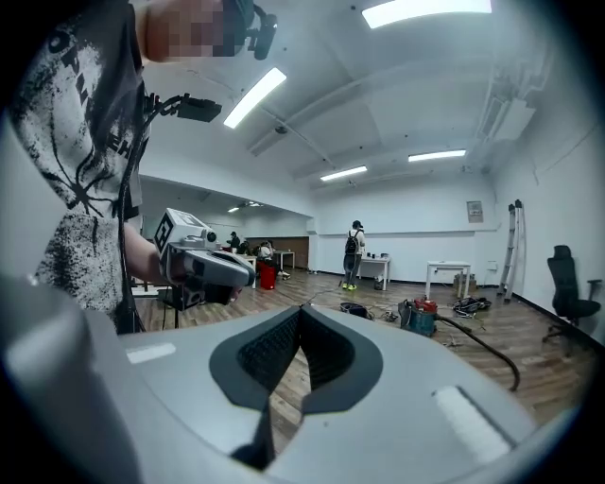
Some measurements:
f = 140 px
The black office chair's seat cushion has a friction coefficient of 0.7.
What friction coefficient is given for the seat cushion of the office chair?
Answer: The seat cushion's friction coefficient is given as 0.7.
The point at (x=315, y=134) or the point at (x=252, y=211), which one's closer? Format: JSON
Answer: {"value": "point at (x=315, y=134)"}
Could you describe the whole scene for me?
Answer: This is a fisheye view of a bright room with white walls, a wooden floor and long ceiling lights. Someone in a patterned T-shirt stands close by on the left holding a grey device, while other people are farther back near some tables. A black office chair, a ladder and various pieces of equipment with cables are on the right side of the room.
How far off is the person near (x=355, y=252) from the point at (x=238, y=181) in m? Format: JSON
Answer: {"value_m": 3.17}
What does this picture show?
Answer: It shows a wide-angle view over a grey and black gripper into a white-walled workspace with several people, tables and equipment.
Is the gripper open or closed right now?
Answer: Partly open
